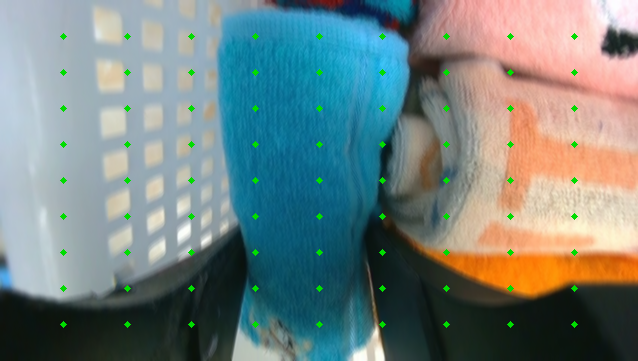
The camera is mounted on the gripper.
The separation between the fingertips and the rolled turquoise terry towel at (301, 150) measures 5.8 centimeters.
